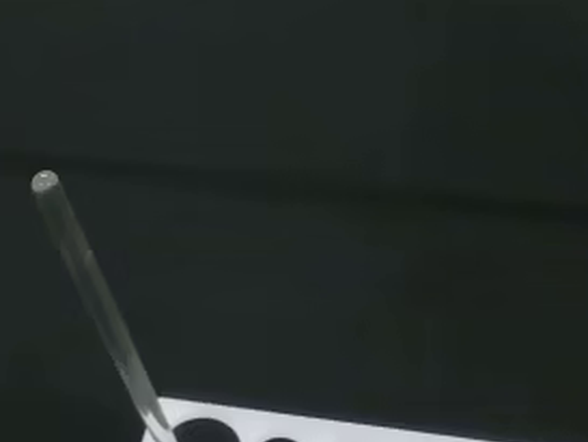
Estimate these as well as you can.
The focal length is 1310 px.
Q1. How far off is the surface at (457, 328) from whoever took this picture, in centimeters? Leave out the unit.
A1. 64.9

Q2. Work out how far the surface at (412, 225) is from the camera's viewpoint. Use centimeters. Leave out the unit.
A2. 69.7

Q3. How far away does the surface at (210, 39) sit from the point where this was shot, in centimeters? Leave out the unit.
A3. 80.4

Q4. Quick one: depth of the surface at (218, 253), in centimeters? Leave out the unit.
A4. 68.5

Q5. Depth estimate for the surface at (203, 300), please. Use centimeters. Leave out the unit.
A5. 66.2

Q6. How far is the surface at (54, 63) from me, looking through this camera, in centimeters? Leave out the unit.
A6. 78.9

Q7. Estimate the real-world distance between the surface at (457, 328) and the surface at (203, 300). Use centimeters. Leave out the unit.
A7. 12.8

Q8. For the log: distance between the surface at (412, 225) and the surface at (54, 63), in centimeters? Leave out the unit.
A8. 24.5

